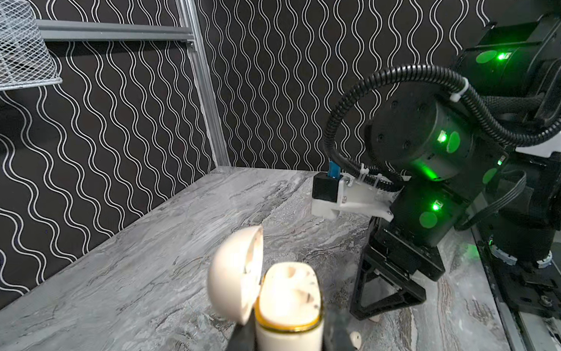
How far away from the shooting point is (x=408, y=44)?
556 millimetres

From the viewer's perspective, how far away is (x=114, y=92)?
2.063 feet

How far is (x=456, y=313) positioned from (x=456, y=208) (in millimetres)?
171

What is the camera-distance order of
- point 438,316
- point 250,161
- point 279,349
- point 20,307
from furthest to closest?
point 250,161, point 20,307, point 438,316, point 279,349

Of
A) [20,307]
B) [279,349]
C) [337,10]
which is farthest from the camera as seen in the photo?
[337,10]

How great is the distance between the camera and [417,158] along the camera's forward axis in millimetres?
180

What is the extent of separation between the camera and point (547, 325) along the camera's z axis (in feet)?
0.894

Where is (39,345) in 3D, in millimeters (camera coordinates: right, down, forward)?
(-326, 217, 363)

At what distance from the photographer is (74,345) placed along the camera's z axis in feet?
1.162

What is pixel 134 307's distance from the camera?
396 mm

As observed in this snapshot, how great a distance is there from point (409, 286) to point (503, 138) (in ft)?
0.447

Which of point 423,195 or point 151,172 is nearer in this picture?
point 423,195

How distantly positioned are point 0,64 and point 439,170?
54.0cm

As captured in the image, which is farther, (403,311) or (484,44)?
(403,311)

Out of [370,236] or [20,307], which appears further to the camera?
[20,307]

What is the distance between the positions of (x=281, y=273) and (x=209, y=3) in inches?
33.54

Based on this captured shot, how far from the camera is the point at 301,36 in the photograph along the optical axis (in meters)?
0.658

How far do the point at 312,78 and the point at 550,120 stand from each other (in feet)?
1.838

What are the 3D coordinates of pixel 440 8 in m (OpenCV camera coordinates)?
(0.333, -0.321, 0.507)

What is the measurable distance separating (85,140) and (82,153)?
0.029 m

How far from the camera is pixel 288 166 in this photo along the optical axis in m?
0.841

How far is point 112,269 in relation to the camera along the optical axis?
48.5 centimetres

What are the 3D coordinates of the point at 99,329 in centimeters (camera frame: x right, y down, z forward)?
(-25.1, 20.2, 36.9)
